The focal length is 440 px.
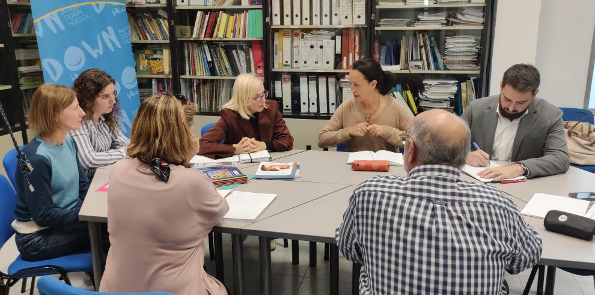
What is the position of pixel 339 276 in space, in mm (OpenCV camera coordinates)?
(265, 804, 2742)

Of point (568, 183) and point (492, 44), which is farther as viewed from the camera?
point (492, 44)

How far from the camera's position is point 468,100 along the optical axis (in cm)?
410

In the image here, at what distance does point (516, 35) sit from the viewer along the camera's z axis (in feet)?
12.3

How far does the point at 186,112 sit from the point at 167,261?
68 centimetres

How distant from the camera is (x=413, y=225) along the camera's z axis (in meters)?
1.14

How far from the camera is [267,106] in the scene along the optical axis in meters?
3.09

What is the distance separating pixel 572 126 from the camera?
10.1 feet

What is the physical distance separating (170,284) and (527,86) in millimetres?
2015

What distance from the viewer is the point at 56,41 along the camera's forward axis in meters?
3.84

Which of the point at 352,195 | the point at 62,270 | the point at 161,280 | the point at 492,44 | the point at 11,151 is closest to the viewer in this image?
the point at 352,195

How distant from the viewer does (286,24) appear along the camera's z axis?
4.29m

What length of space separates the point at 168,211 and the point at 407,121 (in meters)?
2.03

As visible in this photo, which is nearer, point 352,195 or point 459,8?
point 352,195

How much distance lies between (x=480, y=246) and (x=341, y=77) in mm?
3406

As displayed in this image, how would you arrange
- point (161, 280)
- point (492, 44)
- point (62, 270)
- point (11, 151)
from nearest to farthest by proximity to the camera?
1. point (161, 280)
2. point (62, 270)
3. point (11, 151)
4. point (492, 44)

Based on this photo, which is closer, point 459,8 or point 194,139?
point 194,139

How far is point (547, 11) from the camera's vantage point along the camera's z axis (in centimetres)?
392

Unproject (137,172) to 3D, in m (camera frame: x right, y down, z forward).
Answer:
(-0.56, 0.09, 1.54)

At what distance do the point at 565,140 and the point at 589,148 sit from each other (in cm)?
65

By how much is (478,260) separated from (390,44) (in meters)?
3.34

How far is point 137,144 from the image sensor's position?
159cm

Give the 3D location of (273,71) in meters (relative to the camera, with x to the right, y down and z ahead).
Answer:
(-0.24, -0.77, 4.45)
